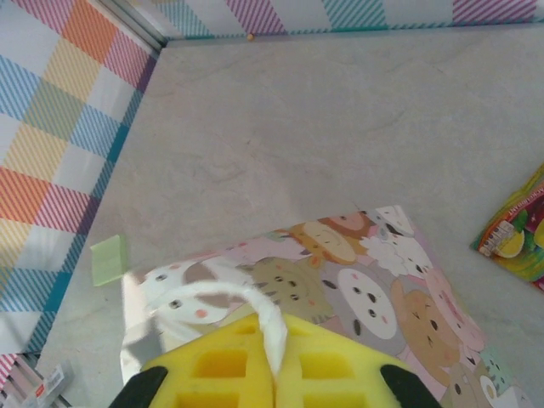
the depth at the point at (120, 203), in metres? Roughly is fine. The camera is 0.65 metres from the point at (120, 203).
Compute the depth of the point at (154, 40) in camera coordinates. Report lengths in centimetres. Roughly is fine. 75 centimetres or so.
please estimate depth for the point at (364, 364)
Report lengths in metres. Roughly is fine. Somewhere near 0.06 metres.
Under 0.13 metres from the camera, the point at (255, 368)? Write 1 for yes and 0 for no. 1
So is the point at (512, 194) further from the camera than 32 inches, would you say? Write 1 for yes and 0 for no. 0
